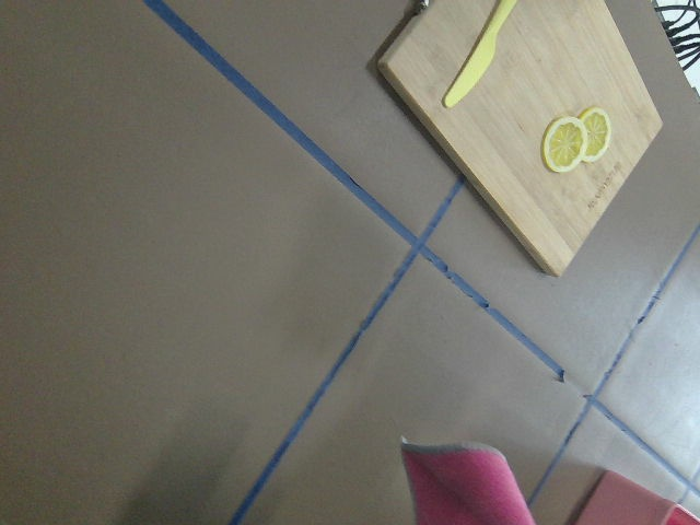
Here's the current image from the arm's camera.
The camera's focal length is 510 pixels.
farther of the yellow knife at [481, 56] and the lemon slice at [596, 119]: The lemon slice.
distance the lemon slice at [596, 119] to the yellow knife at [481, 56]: 18 centimeters.
